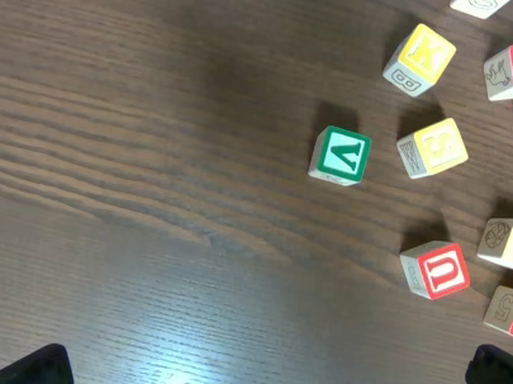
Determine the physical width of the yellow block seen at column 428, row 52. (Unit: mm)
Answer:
30mm
